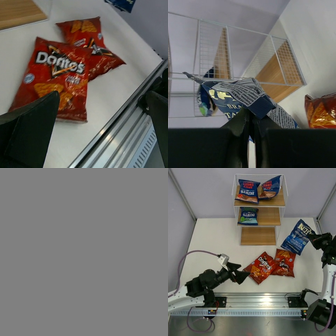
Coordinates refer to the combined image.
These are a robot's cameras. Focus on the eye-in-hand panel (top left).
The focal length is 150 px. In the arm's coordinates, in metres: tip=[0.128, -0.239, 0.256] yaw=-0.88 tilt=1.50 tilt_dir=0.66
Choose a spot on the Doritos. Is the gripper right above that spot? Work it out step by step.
Doritos: at (57, 77)
Spot straight below the gripper: (53, 143)
Offset right in the picture ≈ -0.029 m, ignoring height (the point only appears right of the landing spot because of the viewpoint)
Offset up in the picture ≈ 0.142 m
Picture right, in the arm's axes = (cos(yaw), sin(yaw)) = (cos(-0.88), sin(-0.88)) = (0.637, -0.771)
Picture up, in the arm's axes = (-sin(yaw), cos(yaw)) = (0.771, 0.637)
Move = offset right × picture right + offset up × picture up = -0.029 × (0.637, -0.771) + 0.142 × (0.771, 0.637) = (0.091, 0.113) m
New position = tip + move = (0.128, -0.239) + (0.091, 0.113) = (0.219, -0.126) m
Distance to move = √(0.091² + 0.113²) = 0.145 m
Lined up (within 0.02 m)? 0.145 ≥ 0.02, so no
